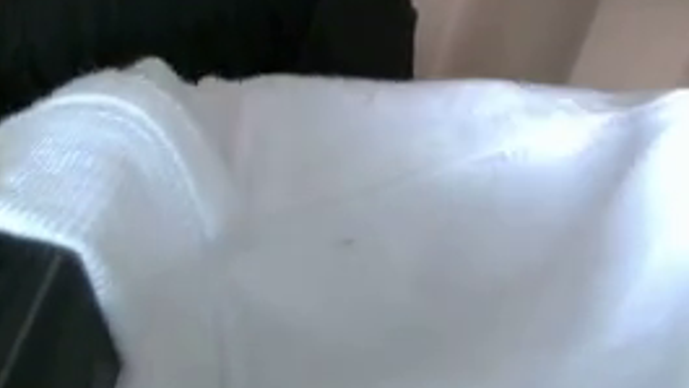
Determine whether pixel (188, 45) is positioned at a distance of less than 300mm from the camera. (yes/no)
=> no
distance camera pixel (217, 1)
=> 522mm
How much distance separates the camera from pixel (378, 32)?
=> 582mm
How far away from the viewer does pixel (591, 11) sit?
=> 665mm
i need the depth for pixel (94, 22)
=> 488mm
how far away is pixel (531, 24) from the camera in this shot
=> 690mm
